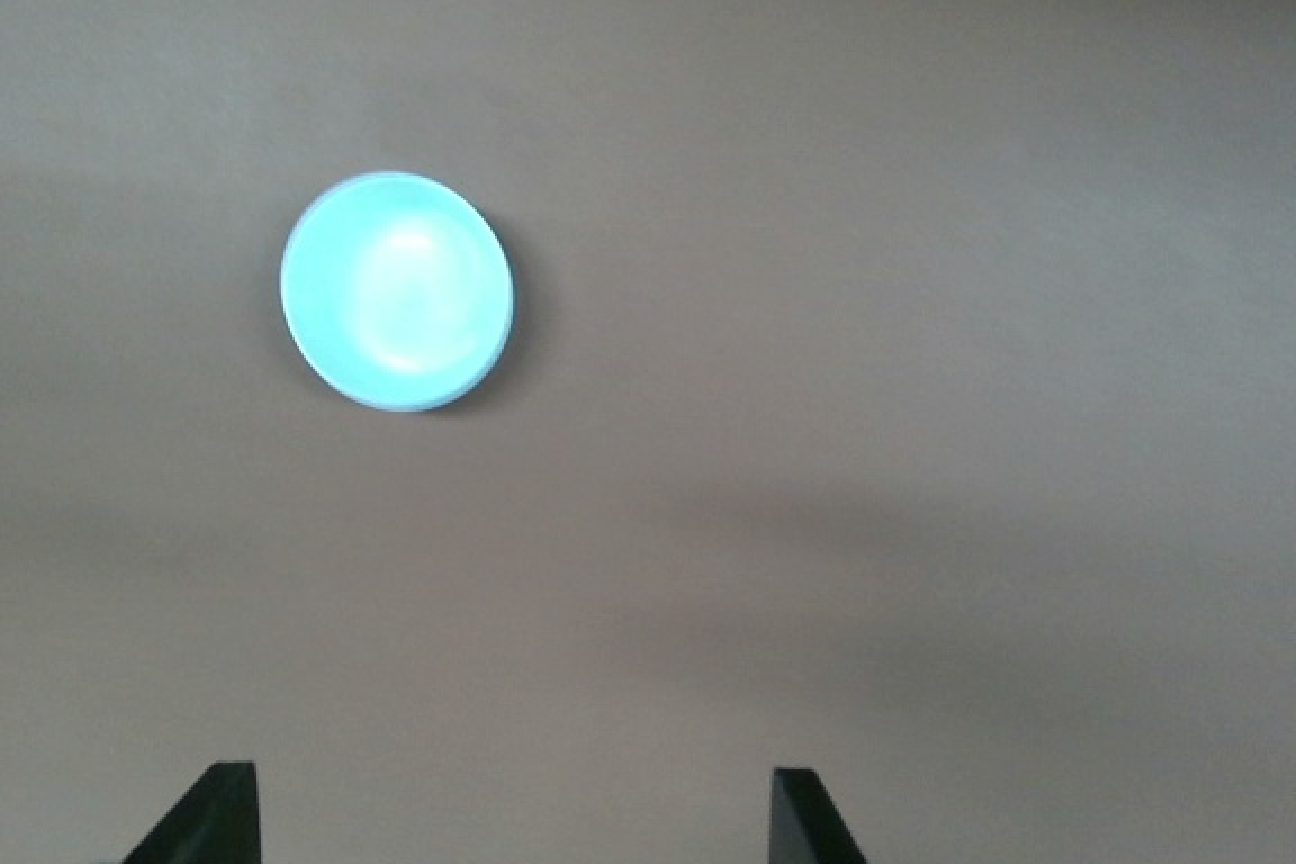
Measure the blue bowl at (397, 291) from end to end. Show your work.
True span ≈ 12.6 cm
Endpoints: (342, 182), (452, 401)
Span in the image = √((452 − 342)² + (401 − 182)²) = 245 px
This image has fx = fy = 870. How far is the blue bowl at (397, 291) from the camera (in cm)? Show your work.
Depth = focal length × true span / span in the image = 870 × 12.6 / 245 = 44.7 cm
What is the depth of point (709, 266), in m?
0.483
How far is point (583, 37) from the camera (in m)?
0.462
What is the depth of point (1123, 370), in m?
0.486
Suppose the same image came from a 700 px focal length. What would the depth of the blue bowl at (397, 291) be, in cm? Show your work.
Depth = focal length × true span / span in the image = 700 × 12.6 / 245 = 36.0 cm
